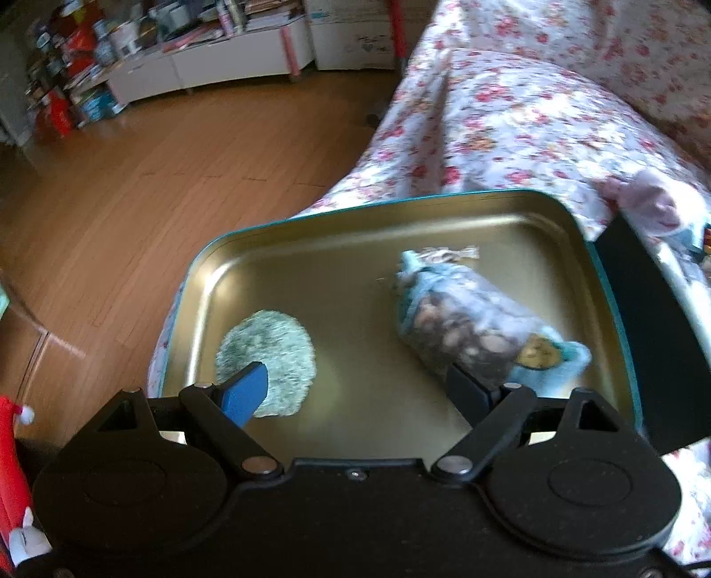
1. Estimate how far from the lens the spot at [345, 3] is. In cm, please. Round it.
About 95 cm.
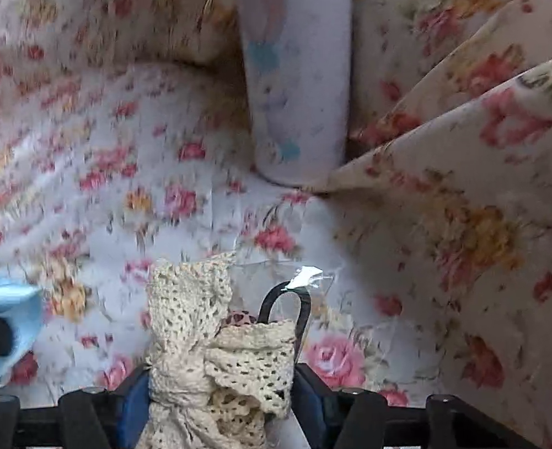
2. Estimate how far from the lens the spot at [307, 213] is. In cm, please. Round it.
About 23 cm.
